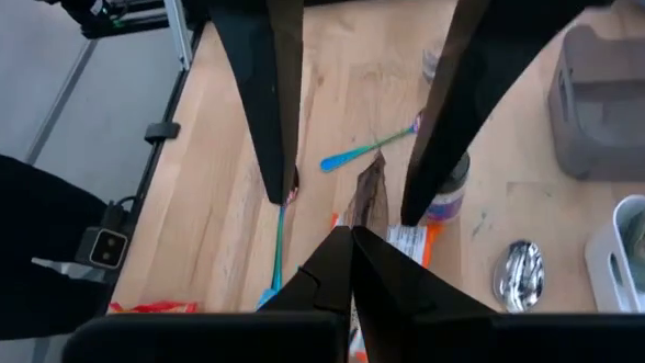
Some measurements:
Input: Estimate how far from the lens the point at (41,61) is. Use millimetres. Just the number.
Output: 2250
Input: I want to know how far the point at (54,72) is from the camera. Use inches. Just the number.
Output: 84.9
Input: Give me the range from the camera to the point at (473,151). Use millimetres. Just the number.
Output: 403
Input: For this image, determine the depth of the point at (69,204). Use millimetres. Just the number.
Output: 836
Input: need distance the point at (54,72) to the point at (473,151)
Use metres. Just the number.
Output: 2.637
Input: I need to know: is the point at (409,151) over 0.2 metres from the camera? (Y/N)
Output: Y
